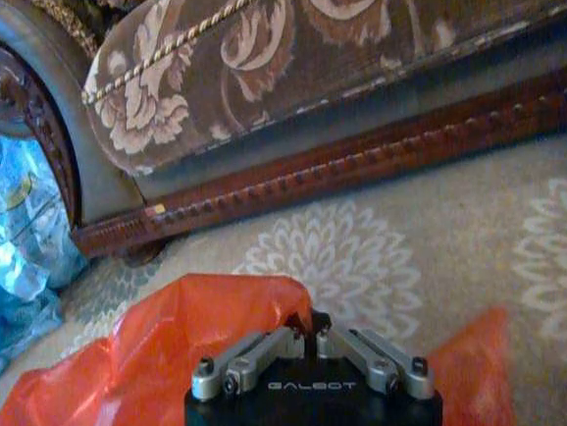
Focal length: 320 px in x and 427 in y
I need the actual distance from the point at (362, 108) to the point at (227, 184), not the on-screen one.
Options: 19 cm | 34 cm | 61 cm
Answer: 34 cm
From the camera's point of view, is the point at (384, 49) or the point at (15, 355) farther away?
Options: the point at (15, 355) | the point at (384, 49)
Answer: the point at (15, 355)
Looking at this photo, is the point at (227, 184) or the point at (183, 86) farther from where the picture was taken?
Options: the point at (227, 184) | the point at (183, 86)
Answer: the point at (227, 184)
